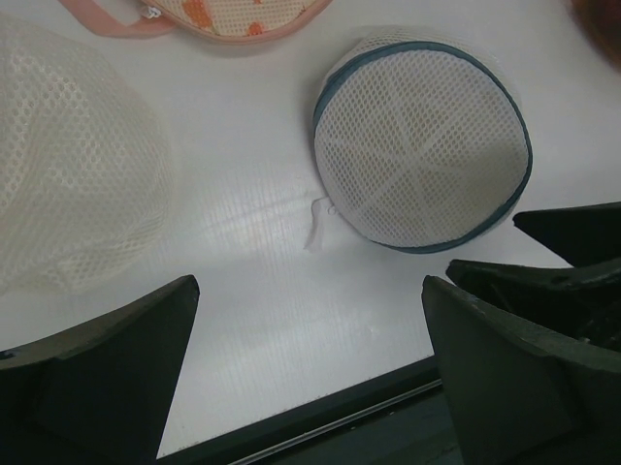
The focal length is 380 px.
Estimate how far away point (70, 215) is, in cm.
20.6
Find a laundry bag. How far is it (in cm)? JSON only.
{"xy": [422, 136], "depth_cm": 28.1}
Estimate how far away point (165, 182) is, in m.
0.26
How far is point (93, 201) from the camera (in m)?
0.21
